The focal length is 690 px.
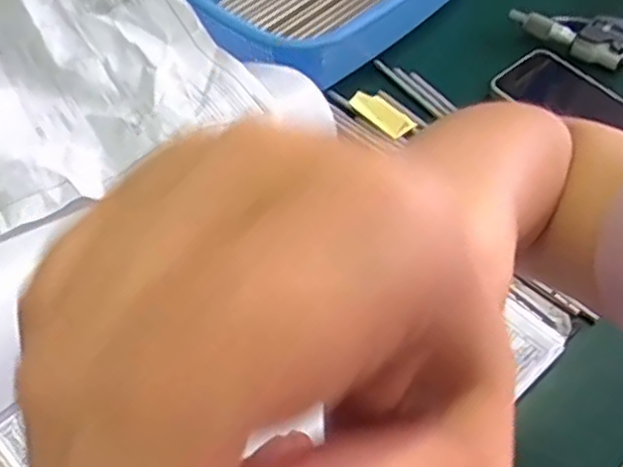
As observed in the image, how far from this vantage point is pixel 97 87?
19.70 inches

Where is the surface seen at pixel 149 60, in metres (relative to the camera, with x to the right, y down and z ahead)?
(-0.116, -0.123, 0.509)

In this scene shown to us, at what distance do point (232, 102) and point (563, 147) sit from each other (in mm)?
245

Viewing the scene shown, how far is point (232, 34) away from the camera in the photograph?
542 millimetres

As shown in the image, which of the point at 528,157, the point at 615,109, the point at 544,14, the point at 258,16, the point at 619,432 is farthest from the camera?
the point at 258,16

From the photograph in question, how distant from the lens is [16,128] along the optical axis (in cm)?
46.7

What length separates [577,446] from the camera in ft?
1.317

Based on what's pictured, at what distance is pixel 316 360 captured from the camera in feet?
0.268

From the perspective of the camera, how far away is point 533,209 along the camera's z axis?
28.6 centimetres

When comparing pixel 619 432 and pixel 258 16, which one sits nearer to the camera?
pixel 619 432

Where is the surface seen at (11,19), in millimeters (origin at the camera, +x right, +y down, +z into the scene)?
(-227, -161, 542)

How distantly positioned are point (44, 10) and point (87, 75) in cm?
8.4

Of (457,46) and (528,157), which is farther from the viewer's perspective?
(457,46)

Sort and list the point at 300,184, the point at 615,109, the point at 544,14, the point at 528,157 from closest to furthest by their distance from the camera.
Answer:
the point at 300,184
the point at 528,157
the point at 615,109
the point at 544,14

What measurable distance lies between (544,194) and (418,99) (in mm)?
319

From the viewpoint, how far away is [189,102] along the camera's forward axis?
46.5 centimetres

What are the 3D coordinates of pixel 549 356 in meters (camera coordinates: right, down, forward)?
(0.153, 0.079, 0.432)

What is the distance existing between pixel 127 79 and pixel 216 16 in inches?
3.63

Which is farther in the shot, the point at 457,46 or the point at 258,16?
the point at 258,16

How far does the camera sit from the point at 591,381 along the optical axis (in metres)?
0.421

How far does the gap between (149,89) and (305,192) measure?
0.416m

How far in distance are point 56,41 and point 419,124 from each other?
0.934 ft

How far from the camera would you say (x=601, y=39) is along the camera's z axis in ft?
1.977
